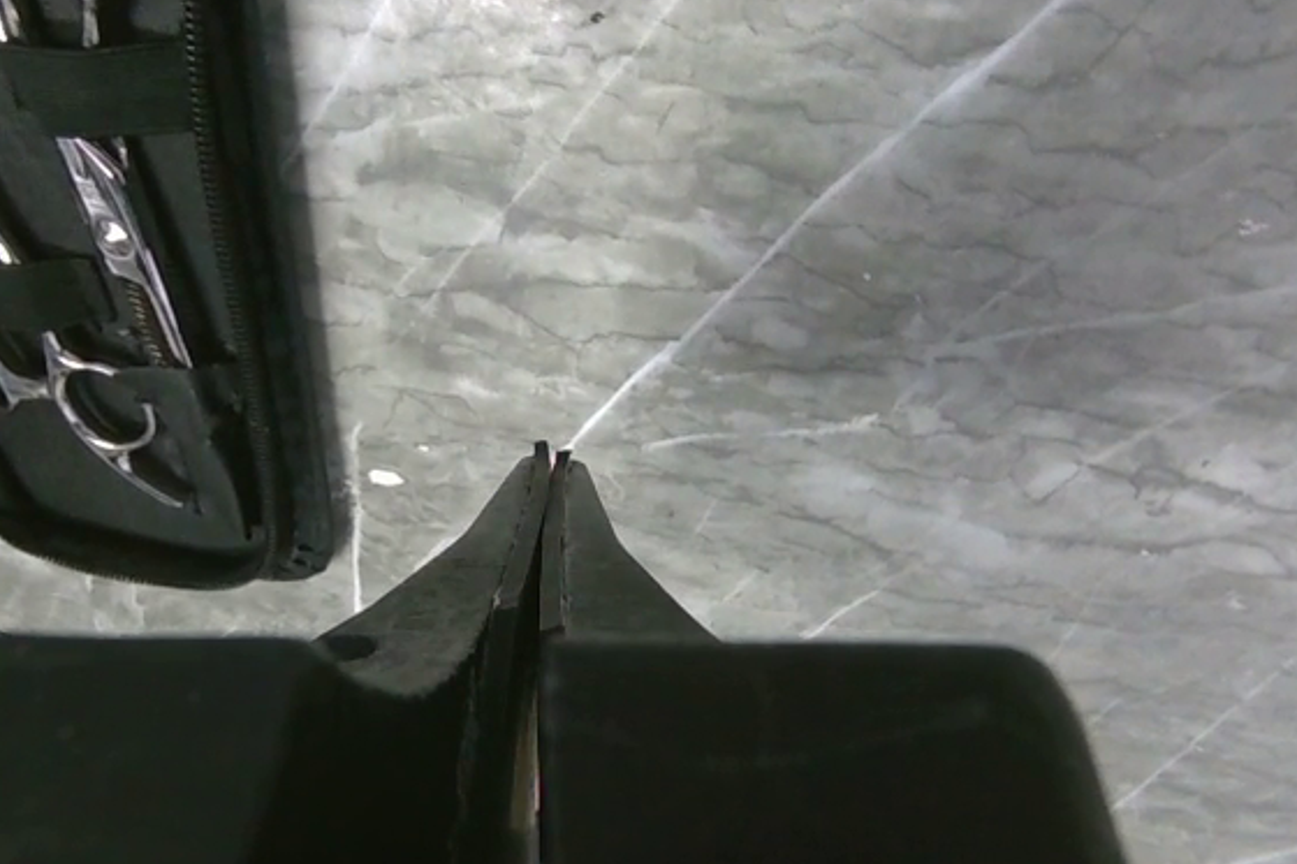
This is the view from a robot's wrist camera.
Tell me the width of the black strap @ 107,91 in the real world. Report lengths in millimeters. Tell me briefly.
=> Best guess: 15mm.
